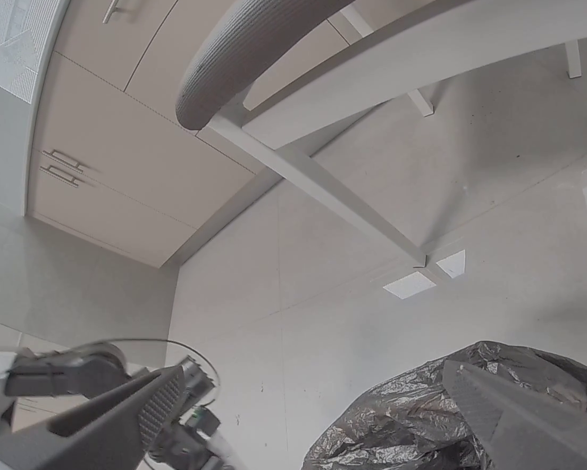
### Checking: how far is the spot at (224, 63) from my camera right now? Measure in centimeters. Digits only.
14.3

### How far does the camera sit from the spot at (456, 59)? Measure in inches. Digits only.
4.7

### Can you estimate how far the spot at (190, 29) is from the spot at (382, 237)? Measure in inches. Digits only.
23.0

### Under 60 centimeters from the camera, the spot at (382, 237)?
yep

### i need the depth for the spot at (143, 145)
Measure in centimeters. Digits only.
73.1

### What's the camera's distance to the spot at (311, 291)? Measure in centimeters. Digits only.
64.2

